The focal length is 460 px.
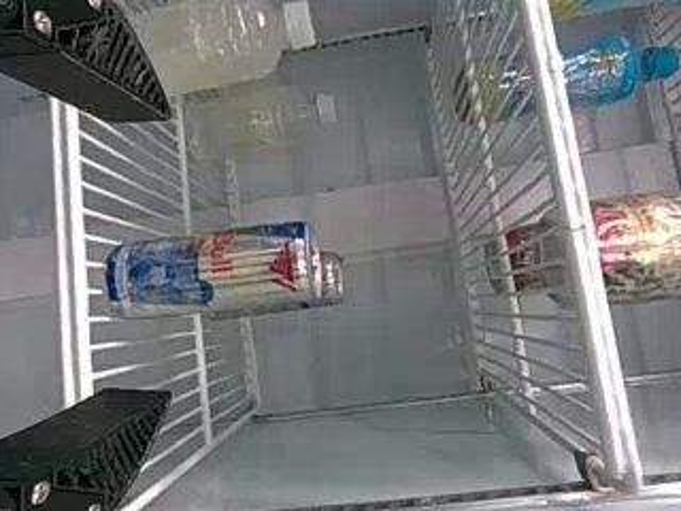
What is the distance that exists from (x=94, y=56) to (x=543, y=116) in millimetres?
211

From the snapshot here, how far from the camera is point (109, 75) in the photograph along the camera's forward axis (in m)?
0.135

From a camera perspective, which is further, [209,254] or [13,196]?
[13,196]

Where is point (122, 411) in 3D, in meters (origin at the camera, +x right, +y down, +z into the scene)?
(-0.068, 0.049, 0.143)

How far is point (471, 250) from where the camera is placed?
1.833ft

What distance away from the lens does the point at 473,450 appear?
353 millimetres

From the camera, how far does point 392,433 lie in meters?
0.435

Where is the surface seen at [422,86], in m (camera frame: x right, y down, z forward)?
(0.107, -0.222, 0.605)

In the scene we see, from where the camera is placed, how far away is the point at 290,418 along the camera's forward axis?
0.550 meters

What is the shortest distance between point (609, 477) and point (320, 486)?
17.9 cm

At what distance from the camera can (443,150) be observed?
57.8 cm

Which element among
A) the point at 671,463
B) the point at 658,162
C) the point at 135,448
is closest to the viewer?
the point at 135,448

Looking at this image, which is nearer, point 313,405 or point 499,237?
point 499,237

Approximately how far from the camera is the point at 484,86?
0.396 metres

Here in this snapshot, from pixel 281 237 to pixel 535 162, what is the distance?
0.423 metres

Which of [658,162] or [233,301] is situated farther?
[658,162]

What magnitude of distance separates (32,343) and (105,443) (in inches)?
25.26

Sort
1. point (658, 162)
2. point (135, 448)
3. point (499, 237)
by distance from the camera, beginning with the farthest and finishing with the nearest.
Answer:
1. point (658, 162)
2. point (499, 237)
3. point (135, 448)

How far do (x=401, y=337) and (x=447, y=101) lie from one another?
0.291 metres

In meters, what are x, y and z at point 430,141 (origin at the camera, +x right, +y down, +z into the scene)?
(0.118, -0.149, 0.605)

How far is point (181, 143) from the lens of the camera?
448 mm

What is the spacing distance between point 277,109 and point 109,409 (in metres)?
0.371

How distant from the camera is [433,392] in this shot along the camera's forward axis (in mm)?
580
